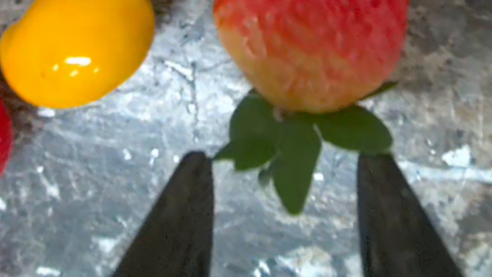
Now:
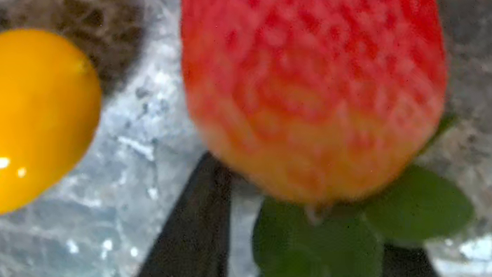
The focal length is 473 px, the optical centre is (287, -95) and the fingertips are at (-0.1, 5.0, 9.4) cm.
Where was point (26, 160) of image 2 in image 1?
[101, 62]
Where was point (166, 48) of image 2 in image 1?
out of view
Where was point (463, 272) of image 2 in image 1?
[445, 178]
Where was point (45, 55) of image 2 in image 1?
out of view
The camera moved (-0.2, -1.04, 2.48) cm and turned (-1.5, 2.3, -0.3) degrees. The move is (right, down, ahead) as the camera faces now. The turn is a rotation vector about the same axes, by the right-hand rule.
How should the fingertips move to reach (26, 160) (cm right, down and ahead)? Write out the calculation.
In image 1: (101, 62)
Lens distortion: small
Corrected for the turn = (101, 62) rotated by (1.5, -2.3, 0.3) degrees = (80, 50)
Shift in y = 50 - 160 = -110 px
Pixels from centre = 50 - (-95) = 145 px
Depth = (focal length * move down - pixels from centre * move ahead) / shift = (473 * (-1.04) - 145 * 2.48) / (-110) = (-491.92 - 359.6) / (-110) = -851.52 / (-110) = 7.7 cm
Right of the camera ~ -4.3 cm
Down from the camera ~ 3.9 cm
From the fingertips = (right, down, depth) - fingertips = (-4.3, 3.9, 7.7) - (-0.1, 5.0, 9.4) = (-4.2, -1.1, -1.7) cm
Between the fingers? maybe
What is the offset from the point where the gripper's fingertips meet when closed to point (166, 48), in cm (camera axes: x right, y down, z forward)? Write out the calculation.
In image 1: out of view, so can't triangulate
Estimated depth ~ 9.4 cm
Right of the camera = (x - centre x) * depth / focal length = (166 - 287) * 9.4 / 473 = -2.4 cm
Down from the camera = (y - centre y) * depth / focal length = (48 - (-95)) * 9.4 / 473 = 2.8 cm
From the fingertips = (right, down, depth) - fingertips = (-2.4, 2.8, 9.4) - (-0.1, 5.0, 9.4) = (-2.3, -2.2, 0.0) cm
Between the fingers? no
